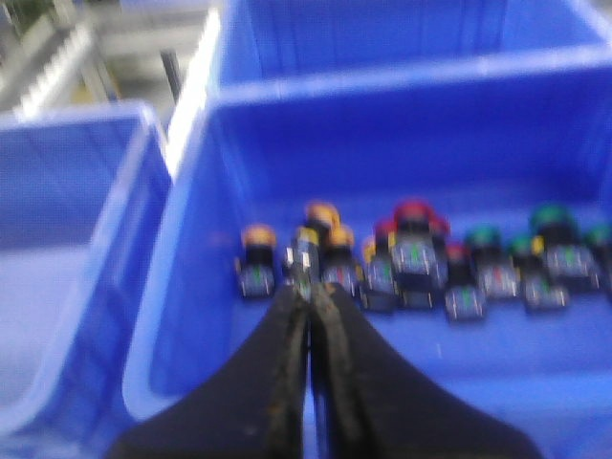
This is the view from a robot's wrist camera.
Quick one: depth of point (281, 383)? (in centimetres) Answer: 7.2 centimetres
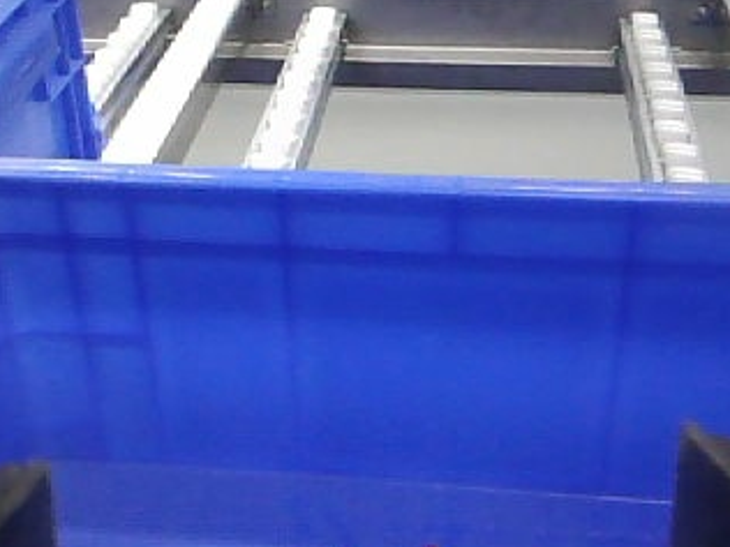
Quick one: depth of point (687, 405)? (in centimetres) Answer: 47.6 centimetres
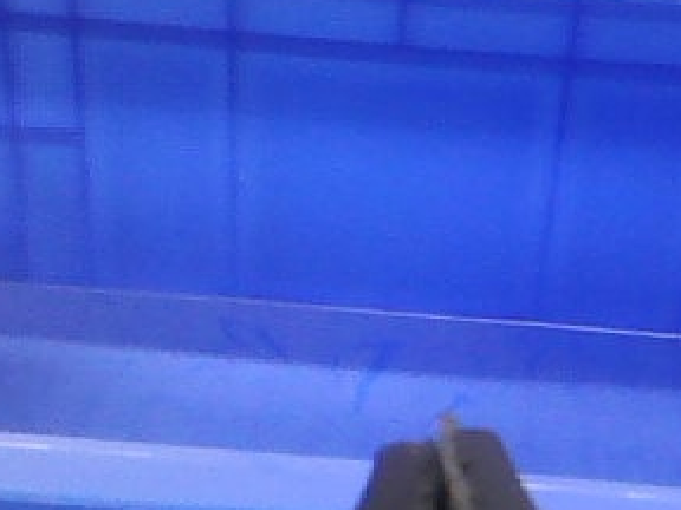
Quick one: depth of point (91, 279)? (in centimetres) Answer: 52.9 centimetres
